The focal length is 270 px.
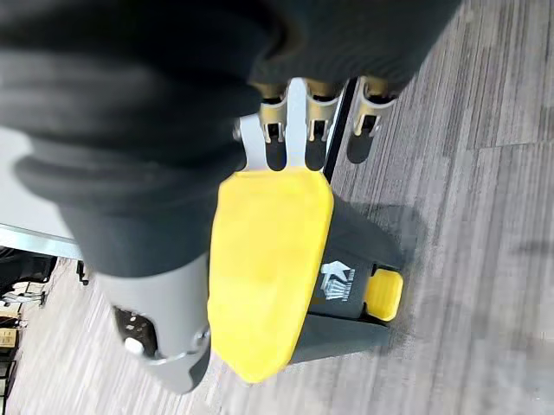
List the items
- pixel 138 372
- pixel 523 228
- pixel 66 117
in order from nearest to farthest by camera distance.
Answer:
pixel 66 117, pixel 523 228, pixel 138 372

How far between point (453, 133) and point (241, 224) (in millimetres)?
558

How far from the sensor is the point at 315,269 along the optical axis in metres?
0.341

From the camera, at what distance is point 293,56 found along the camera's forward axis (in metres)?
0.054

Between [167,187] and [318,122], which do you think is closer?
[167,187]

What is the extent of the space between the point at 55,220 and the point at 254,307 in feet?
1.095

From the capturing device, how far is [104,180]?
0.045m

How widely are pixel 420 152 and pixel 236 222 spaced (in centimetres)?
51.7

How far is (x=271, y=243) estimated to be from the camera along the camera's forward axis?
0.385m

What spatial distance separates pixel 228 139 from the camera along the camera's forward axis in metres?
0.054

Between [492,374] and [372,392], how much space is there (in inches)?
8.92

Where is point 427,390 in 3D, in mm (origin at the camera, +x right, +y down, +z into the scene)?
(315, 330, 527)

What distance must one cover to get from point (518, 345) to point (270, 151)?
0.583 m

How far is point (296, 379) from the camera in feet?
2.333

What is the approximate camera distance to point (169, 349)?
0.225 feet

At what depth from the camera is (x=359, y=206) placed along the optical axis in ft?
2.425

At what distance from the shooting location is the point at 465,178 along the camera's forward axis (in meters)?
0.596

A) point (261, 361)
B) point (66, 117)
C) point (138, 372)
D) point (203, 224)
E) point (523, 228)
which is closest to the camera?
point (66, 117)

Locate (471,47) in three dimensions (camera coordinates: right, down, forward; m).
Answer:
(0.511, -0.428, 0.668)

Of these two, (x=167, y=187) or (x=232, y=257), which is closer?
(x=167, y=187)

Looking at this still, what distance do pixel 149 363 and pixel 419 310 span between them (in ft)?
2.098

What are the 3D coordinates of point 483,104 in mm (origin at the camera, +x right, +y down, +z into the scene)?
(494, -262, 613)

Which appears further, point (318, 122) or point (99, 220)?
point (318, 122)
